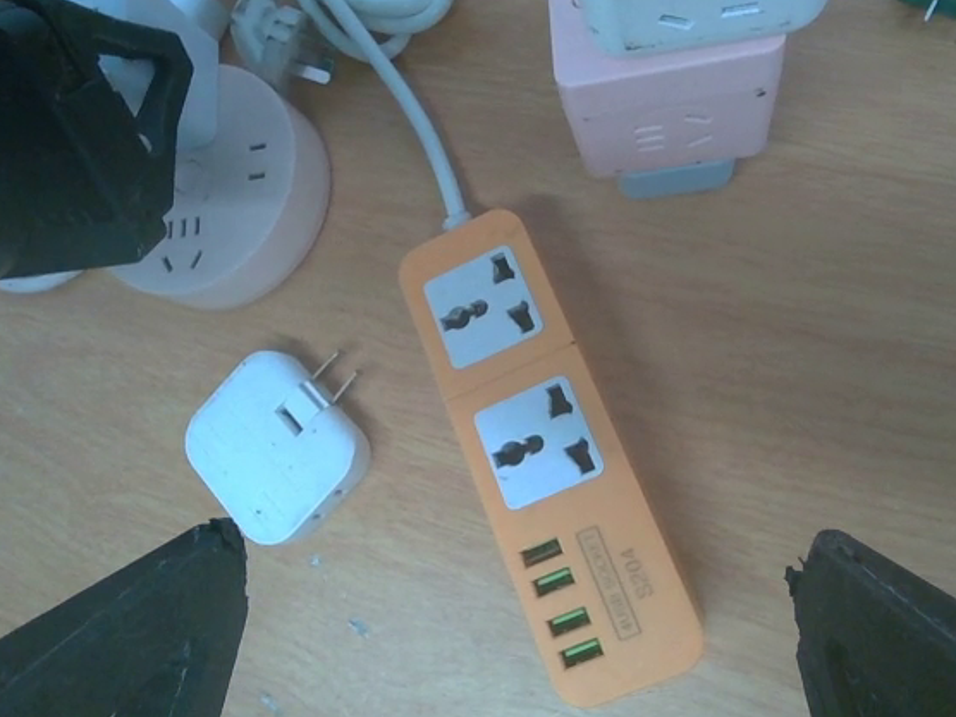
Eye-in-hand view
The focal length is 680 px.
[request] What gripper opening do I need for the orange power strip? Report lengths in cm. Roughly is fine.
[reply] 5 centimetres
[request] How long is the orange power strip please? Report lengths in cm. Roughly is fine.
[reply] 16 centimetres
